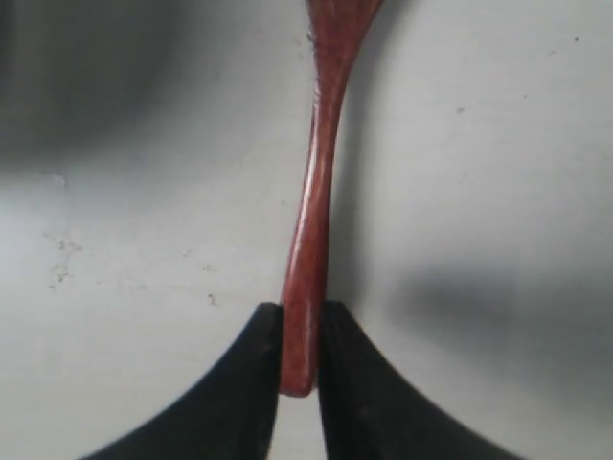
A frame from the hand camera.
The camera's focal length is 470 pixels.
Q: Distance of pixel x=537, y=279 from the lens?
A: 0.154 m.
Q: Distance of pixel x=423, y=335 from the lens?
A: 0.160 m.
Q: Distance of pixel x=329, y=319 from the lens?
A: 0.104 m.
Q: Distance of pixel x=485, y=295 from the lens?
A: 0.156 m.
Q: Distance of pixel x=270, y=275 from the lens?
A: 0.159 m.
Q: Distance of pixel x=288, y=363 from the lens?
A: 0.147 m.
